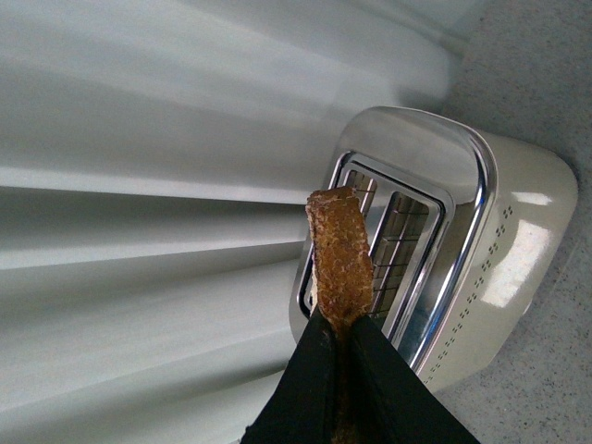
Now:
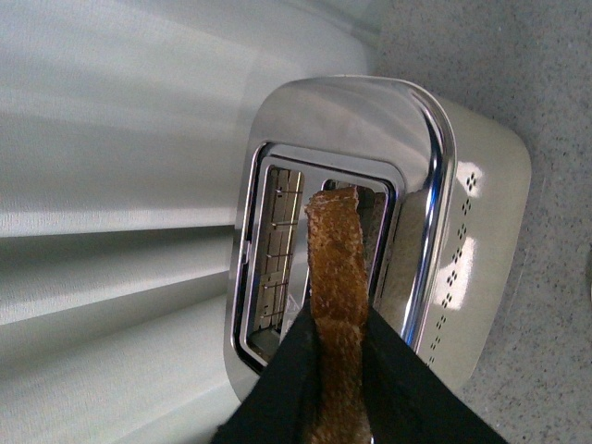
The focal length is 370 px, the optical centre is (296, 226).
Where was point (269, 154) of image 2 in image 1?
[351, 159]
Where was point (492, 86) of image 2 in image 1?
[559, 119]
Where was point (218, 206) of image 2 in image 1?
[300, 189]
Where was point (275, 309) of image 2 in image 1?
hidden
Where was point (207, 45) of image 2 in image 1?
[313, 61]
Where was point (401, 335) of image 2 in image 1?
[431, 316]
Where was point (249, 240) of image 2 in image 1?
hidden
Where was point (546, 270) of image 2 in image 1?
[574, 289]
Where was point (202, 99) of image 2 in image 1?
[300, 99]
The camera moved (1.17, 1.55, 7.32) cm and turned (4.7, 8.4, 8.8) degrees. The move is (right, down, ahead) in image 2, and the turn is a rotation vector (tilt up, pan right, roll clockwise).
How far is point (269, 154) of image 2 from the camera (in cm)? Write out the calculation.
Same point in image 1: (351, 159)
Lens distortion: small
Without the rotation = (351, 159) rotated by (-4.7, -8.4, -8.8) degrees = (288, 187)
Parallax in y = 187 - 154 = 33 px
Pixels from centre = 187 - 226 = -39 px
Depth = (focal length * move down - pixels from centre * move ahead) / parallax = (370 * 1.55 - (-39) * 7.32) / 33 = (573.5 - (-285.48)) / 33 = 858.98 / 33 = 26.0 cm
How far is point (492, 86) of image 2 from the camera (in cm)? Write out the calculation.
Same point in image 1: (559, 119)
Lens distortion: small
Without the rotation = (559, 119) rotated by (-4.7, -8.4, -8.8) degrees = (465, 128)
Parallax in y = 128 - 86 = 42 px
Pixels from centre = 128 - 226 = -98 px
Depth = (focal length * move down - pixels from centre * move ahead) / parallax = (370 * 1.55 - (-98) * 7.32) / 42 = (573.5 - (-717.36)) / 42 = 1290.86 / 42 = 30.7 cm
